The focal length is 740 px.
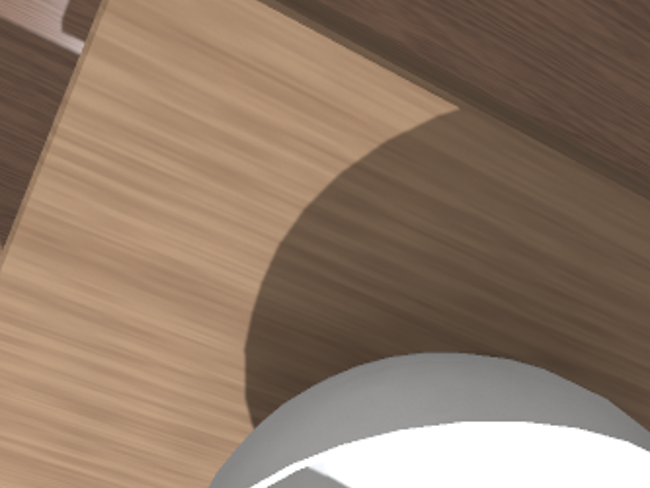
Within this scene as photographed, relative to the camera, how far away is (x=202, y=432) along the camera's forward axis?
0.311 meters

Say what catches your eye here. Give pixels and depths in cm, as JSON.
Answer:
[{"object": "bowl", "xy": [446, 481], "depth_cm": 33.1}]

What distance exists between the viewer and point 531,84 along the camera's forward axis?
104.0cm

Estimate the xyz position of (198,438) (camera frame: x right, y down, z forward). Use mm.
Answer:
(-54, 82, 312)

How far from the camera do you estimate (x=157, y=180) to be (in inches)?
9.52

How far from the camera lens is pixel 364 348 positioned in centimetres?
28.9

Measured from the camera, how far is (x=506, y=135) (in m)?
0.240

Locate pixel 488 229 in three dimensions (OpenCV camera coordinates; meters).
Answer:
(0.057, -0.005, 0.261)

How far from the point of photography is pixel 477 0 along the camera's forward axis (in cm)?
96.8

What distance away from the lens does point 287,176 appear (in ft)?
0.801

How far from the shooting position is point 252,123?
0.763 feet
